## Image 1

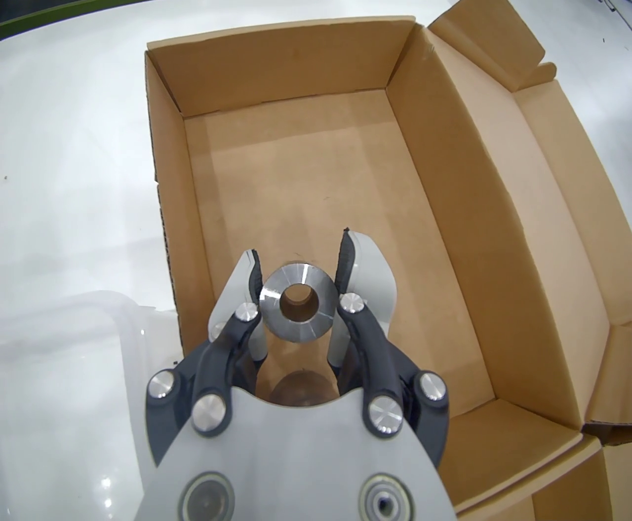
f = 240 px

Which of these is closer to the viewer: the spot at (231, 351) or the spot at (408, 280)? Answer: The spot at (231, 351).
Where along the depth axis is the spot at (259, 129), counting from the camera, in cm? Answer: About 21.3 cm.
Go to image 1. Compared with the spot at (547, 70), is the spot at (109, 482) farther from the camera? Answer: No.
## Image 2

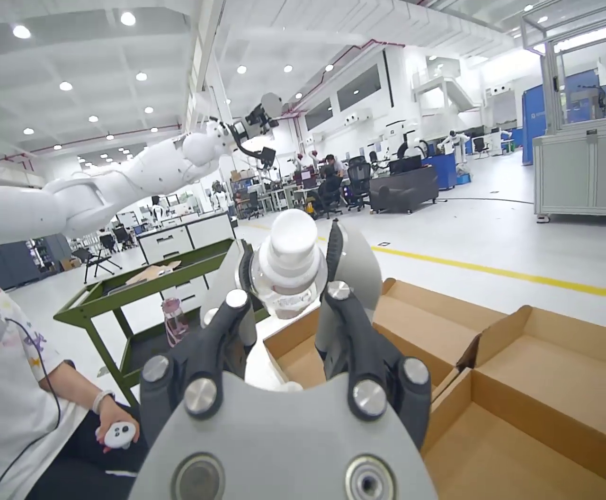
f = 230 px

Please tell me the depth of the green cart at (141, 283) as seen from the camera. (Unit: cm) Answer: About 80.4 cm.
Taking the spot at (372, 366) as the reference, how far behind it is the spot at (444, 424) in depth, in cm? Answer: About 23.9 cm.
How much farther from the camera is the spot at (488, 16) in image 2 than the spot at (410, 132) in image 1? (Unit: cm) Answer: 379.4 cm.
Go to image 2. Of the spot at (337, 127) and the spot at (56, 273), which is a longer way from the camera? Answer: The spot at (337, 127).
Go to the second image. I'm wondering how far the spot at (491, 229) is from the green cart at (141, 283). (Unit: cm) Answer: About 282.1 cm.
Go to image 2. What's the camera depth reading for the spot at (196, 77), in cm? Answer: About 472.9 cm.
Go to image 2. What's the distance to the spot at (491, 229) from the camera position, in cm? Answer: About 211.6 cm.
